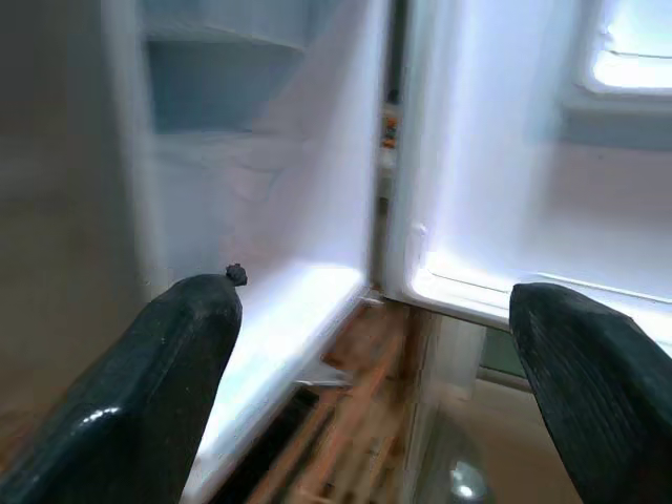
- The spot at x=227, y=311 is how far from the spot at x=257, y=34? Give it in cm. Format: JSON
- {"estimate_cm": 39.9}
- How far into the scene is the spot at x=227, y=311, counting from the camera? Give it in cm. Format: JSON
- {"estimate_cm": 8.8}
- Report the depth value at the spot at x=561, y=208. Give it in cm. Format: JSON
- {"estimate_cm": 46.3}
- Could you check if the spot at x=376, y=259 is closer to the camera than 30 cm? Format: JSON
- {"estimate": false}
